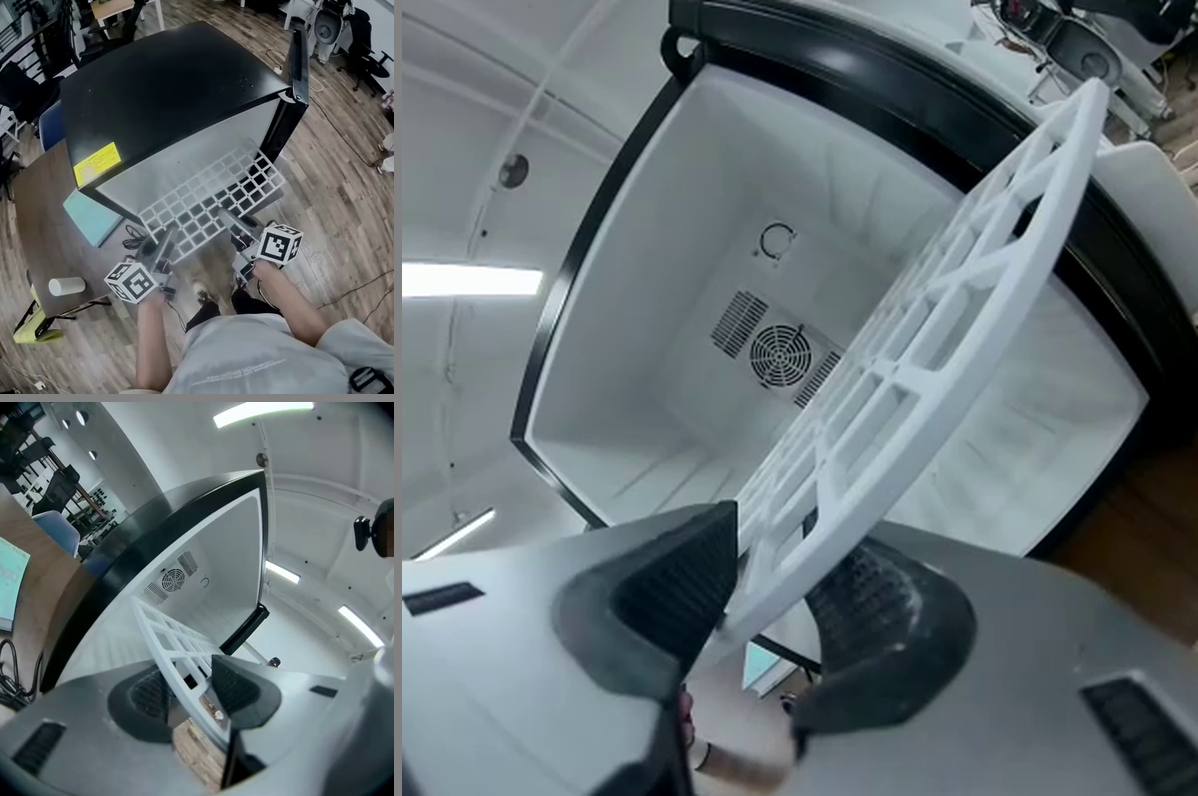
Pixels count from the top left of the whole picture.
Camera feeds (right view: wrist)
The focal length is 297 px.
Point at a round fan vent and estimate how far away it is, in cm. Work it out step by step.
Location: (783, 352)
Edges: (781, 324), (781, 387)
Size in pixels = 387 - 324 = 63 px
True size ≈ 8.3 cm
Depth = focal length · true size / size in pixels = 297 · 8.3 / 63 = 39.1 cm
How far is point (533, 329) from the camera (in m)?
2.61
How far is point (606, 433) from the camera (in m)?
0.32
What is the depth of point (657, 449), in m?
0.36
